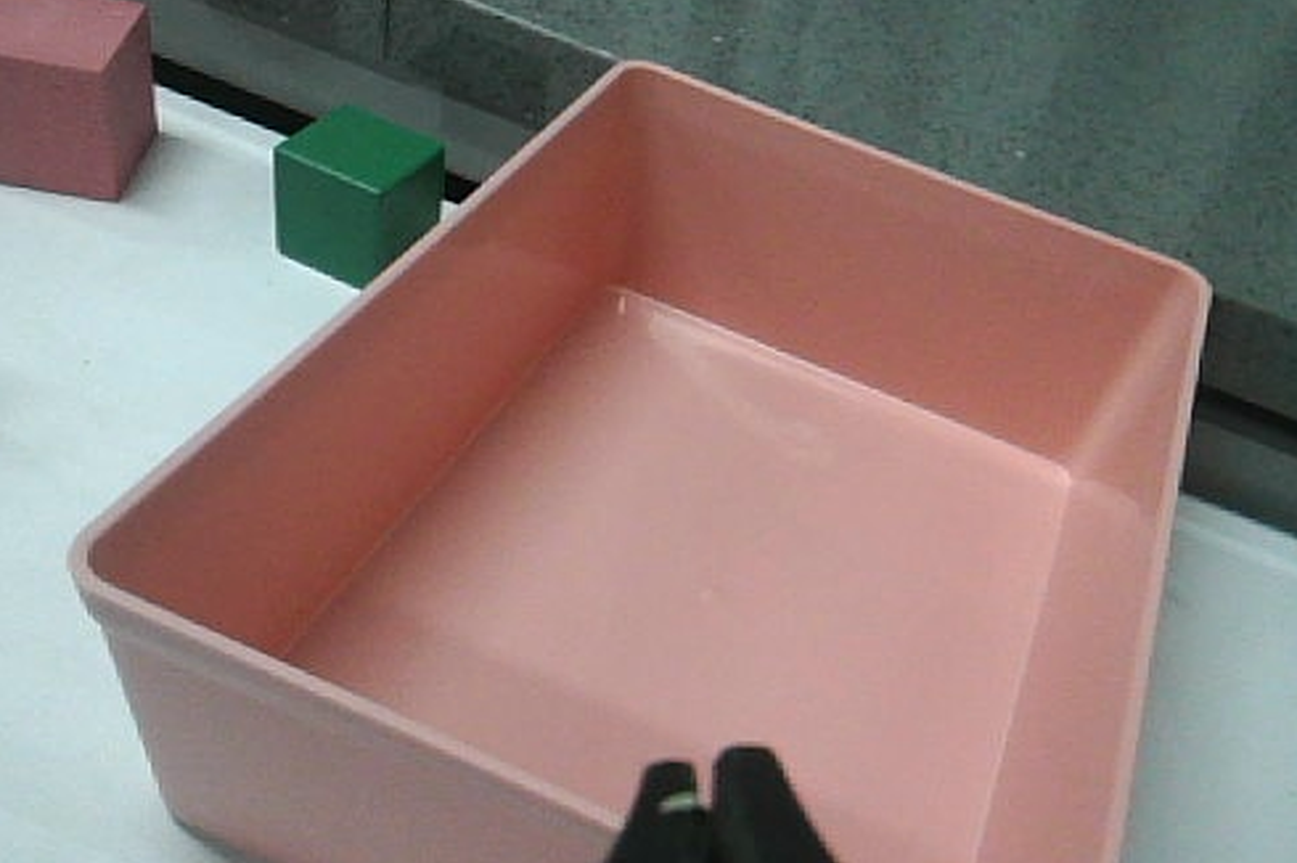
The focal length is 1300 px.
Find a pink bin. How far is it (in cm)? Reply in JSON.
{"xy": [760, 435], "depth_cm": 52.2}
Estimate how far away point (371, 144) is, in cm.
52.6
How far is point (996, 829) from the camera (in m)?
0.394
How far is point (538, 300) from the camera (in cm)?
49.6
